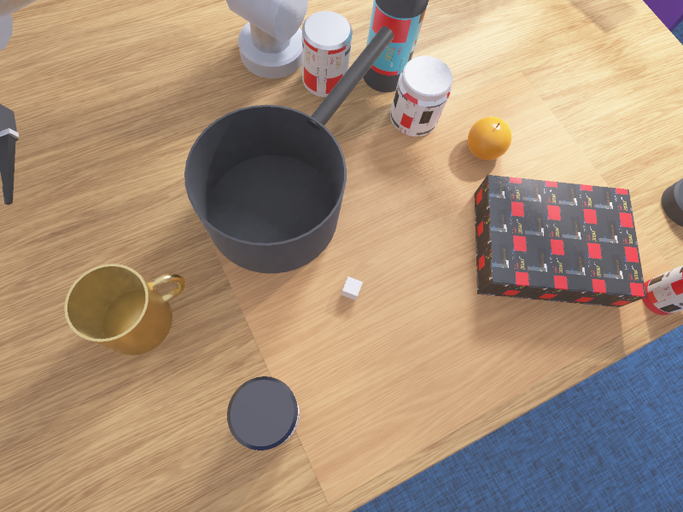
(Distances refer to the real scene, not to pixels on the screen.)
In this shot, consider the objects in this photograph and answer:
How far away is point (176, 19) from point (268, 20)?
240 mm

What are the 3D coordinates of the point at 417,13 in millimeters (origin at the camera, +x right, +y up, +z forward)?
(105, 332, 635)

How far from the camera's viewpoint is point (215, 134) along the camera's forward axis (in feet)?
2.010

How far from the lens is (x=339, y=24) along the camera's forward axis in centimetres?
67.6

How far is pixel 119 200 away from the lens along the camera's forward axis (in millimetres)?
675

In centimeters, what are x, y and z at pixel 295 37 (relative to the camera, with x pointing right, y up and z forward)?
(-7.5, 35.7, 75.8)

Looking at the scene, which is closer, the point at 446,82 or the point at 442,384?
the point at 442,384

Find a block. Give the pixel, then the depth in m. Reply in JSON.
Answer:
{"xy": [352, 288], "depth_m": 0.630}

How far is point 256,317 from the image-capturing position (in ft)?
2.064

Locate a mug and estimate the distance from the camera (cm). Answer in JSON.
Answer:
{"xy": [119, 306], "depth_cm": 61.7}

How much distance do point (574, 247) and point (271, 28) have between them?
0.524m

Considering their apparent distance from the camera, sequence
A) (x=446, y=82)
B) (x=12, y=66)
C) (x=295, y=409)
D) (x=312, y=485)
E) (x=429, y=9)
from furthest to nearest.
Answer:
(x=429, y=9)
(x=12, y=66)
(x=446, y=82)
(x=312, y=485)
(x=295, y=409)

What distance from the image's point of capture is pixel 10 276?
2.051 feet

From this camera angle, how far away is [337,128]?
0.745 meters

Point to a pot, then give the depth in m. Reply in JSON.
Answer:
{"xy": [274, 177], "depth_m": 0.700}

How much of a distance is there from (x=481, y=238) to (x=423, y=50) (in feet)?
1.217

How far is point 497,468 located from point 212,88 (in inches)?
53.97

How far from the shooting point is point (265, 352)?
61.4 cm

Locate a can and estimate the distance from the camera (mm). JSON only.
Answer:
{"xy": [325, 51], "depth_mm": 666}

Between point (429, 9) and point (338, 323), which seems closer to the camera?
point (338, 323)

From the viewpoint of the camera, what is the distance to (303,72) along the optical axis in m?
0.738
